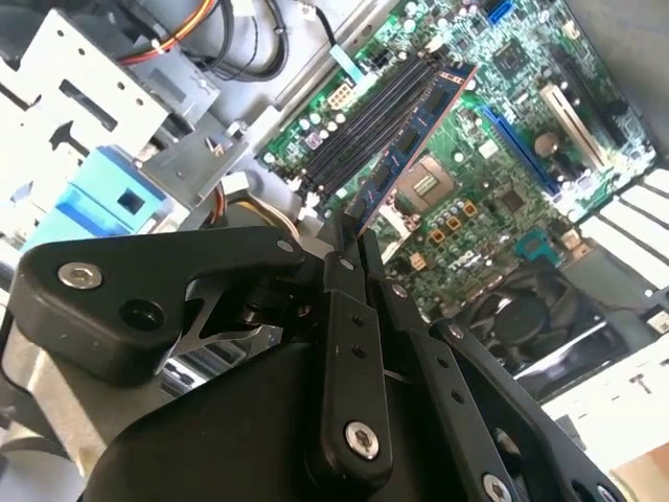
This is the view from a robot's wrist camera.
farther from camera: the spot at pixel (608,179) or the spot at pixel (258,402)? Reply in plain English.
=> Ranking the spot at pixel (608,179) and the spot at pixel (258,402) by depth, the farther comes out as the spot at pixel (608,179).
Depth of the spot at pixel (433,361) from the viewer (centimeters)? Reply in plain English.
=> The range from the camera to the spot at pixel (433,361) is 8.9 centimeters.
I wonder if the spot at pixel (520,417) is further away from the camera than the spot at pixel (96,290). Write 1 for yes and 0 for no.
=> 1
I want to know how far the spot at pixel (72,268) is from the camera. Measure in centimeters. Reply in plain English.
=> The spot at pixel (72,268) sits 6.9 centimeters from the camera.
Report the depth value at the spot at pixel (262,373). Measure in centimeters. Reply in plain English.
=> The spot at pixel (262,373) has a depth from the camera of 7.5 centimeters.
